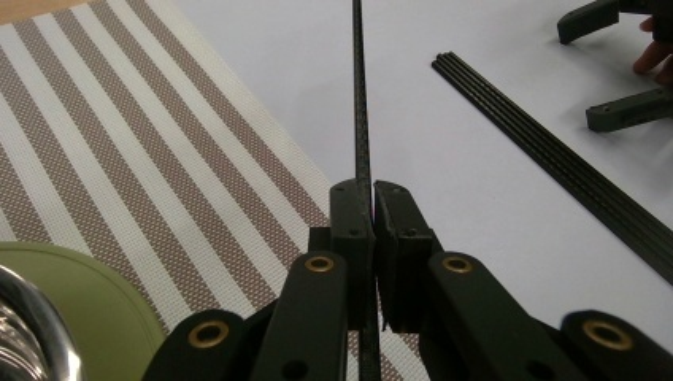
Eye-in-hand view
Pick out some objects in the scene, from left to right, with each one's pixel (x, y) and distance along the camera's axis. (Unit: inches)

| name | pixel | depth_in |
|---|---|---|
| green plate | [116, 334] | 5.6 |
| striped placemat | [127, 143] | 7.5 |

